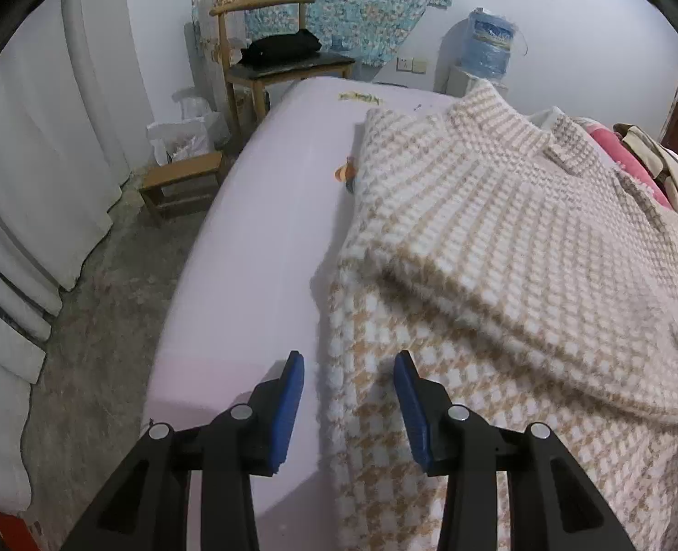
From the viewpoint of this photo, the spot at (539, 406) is 98 millimetres away.
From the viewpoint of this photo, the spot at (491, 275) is 123 millimetres away.
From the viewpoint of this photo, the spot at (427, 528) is 68 millimetres away.
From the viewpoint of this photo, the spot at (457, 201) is 160 millimetres away.
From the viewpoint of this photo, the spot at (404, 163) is 176 millimetres away.
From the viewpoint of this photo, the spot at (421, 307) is 124 millimetres away.
